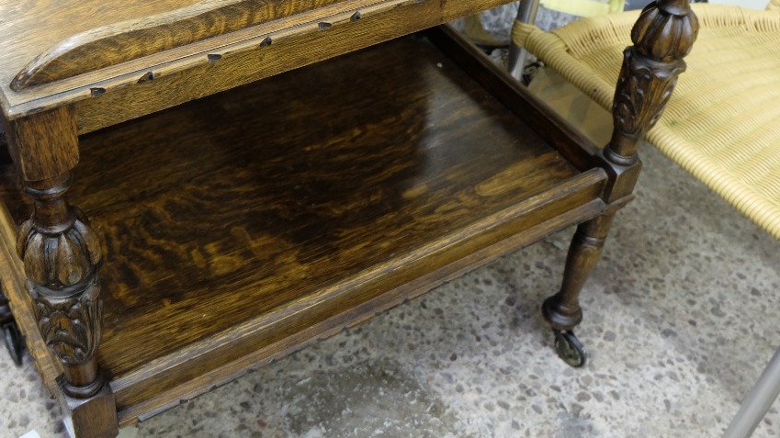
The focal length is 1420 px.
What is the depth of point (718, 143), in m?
1.54
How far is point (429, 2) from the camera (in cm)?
124.9
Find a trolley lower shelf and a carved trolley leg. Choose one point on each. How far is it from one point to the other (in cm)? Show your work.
Trolley lower shelf: pixel (297, 209), depth ≈ 151.6 cm
Carved trolley leg: pixel (653, 77), depth ≈ 145.9 cm
Offset in the image plane ≈ 39.2 cm
Depth offset = 151.6 − 145.9 = 5.7 cm
Distance = √(offset in the image plane² + depth offset²) = √(39.2² + 5.7²) = 39.6 cm
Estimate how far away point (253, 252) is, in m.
1.46
